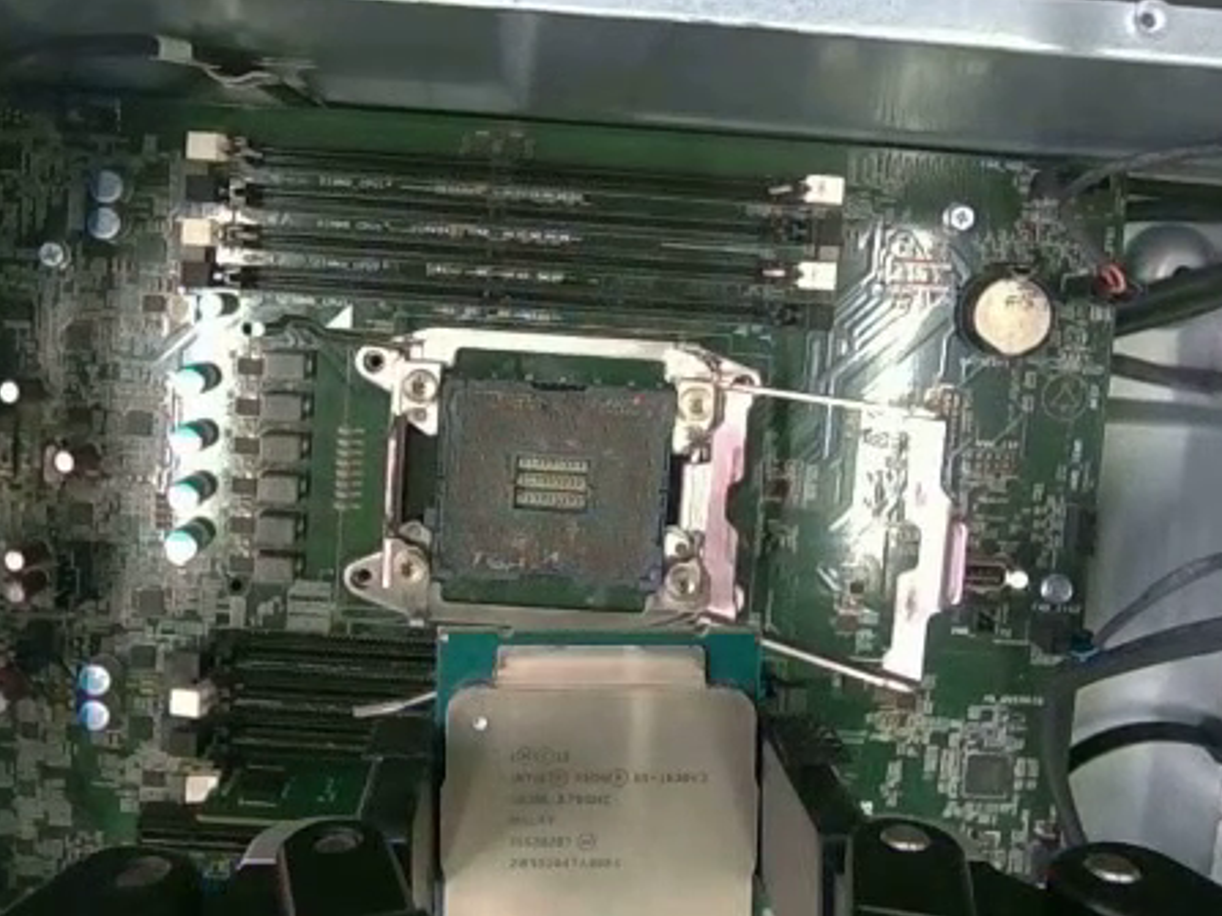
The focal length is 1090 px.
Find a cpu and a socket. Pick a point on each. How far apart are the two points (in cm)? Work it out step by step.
Cpu: pixel (591, 794), depth ≈ 14.3 cm
Socket: pixel (542, 477), depth ≈ 27.7 cm
Gap across the image ≈ 2.6 cm
Depth gap = 27.7 - 14.3 = 13.4 cm
Total distance = √(gap across the image² + depth gap²) = √(2.6² + 13.4²) = 13.6 cm
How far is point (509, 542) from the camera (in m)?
0.278
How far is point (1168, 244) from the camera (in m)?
0.295
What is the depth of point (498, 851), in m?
0.143
